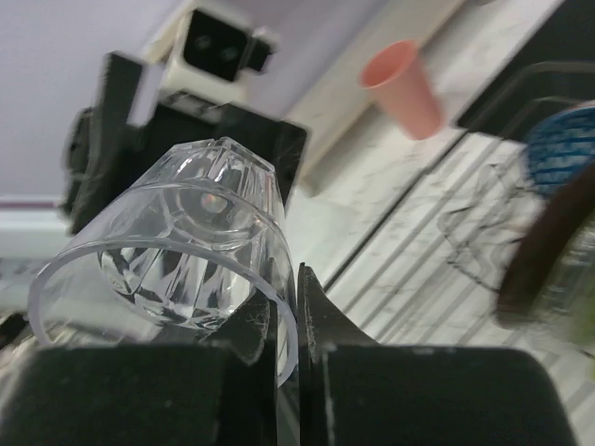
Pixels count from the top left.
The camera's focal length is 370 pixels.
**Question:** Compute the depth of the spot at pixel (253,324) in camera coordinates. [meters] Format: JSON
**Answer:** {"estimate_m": 0.088}

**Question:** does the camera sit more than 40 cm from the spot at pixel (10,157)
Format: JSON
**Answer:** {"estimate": true}

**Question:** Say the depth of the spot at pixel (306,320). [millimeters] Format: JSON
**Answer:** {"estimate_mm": 90}

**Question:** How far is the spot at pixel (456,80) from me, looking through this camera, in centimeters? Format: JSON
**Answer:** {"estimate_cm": 58.5}

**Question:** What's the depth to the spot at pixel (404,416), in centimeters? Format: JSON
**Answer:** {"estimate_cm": 3.1}

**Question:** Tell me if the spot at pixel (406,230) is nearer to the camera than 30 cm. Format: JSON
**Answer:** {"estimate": false}

